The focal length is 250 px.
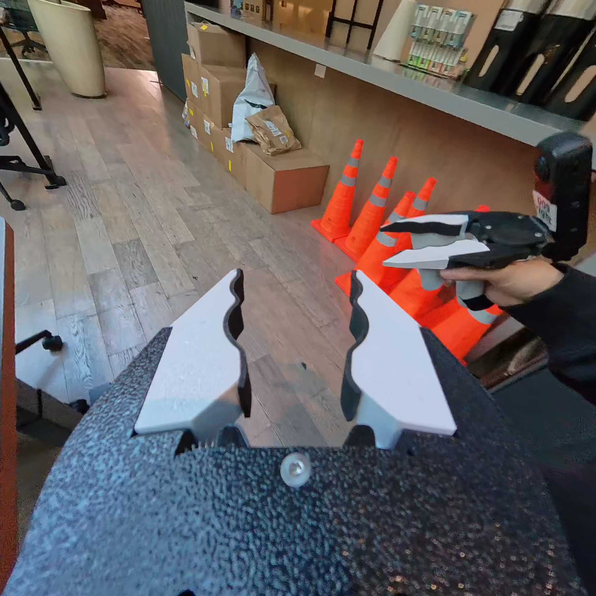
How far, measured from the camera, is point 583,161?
8.22 inches

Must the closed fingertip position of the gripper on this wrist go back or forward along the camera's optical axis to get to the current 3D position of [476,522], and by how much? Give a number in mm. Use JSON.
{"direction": "back", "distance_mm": 109}

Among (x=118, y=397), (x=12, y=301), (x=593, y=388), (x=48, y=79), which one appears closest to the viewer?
(x=118, y=397)

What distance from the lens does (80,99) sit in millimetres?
3282

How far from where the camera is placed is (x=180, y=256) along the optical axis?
66.68 inches

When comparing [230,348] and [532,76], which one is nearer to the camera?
[230,348]

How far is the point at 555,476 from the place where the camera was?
0.372m

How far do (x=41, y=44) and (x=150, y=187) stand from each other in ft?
15.739

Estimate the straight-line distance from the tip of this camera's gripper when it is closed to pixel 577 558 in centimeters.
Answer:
44.7

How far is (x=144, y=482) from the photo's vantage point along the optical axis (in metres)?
0.050

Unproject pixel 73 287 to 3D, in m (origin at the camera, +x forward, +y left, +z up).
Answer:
(1.406, 1.262, 0.060)

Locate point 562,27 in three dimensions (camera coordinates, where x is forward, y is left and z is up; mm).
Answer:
(1174, -1244, 1269)

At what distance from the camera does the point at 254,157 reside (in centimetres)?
210.2

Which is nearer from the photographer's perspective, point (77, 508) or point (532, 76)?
point (77, 508)

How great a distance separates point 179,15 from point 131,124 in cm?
140.0

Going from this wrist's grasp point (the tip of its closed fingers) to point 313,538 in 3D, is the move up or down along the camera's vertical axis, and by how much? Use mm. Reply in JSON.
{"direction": "down", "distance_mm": 54}

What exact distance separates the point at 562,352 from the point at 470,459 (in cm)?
34.4

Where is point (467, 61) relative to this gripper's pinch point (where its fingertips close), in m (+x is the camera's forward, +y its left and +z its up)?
(1.368, -1.032, 1.421)

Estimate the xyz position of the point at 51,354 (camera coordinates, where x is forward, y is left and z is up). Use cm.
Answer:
(115.3, 113.4, -25.8)

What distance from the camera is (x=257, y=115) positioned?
2.131 meters

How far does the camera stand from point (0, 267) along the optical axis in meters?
0.514

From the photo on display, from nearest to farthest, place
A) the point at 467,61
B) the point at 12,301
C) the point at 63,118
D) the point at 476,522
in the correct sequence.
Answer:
the point at 476,522, the point at 12,301, the point at 467,61, the point at 63,118

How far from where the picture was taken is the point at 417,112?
1508 mm

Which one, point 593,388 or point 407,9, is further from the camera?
point 407,9

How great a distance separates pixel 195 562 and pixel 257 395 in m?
1.224

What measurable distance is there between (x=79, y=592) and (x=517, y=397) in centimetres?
134.6

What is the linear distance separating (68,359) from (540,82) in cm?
269.5
